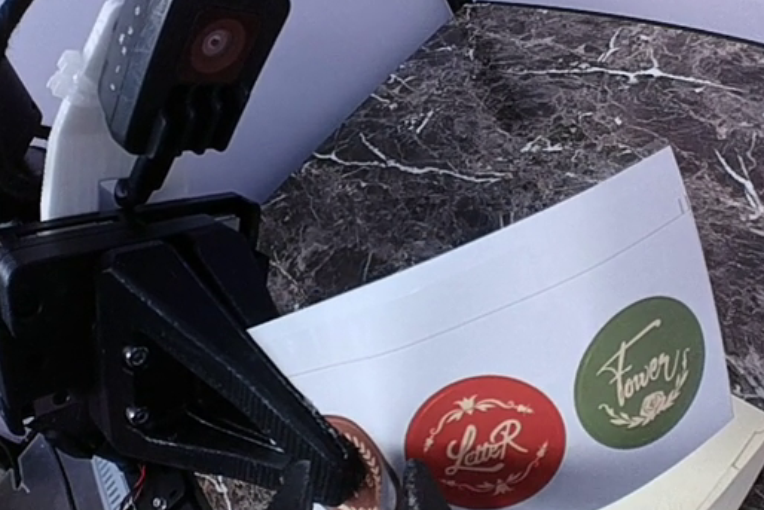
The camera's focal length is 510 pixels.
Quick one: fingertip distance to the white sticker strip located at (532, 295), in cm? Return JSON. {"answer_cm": 5.0}
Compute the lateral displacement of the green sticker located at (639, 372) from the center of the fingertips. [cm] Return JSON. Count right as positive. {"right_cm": 5.4}
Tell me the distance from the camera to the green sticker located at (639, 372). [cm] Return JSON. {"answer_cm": 8.3}
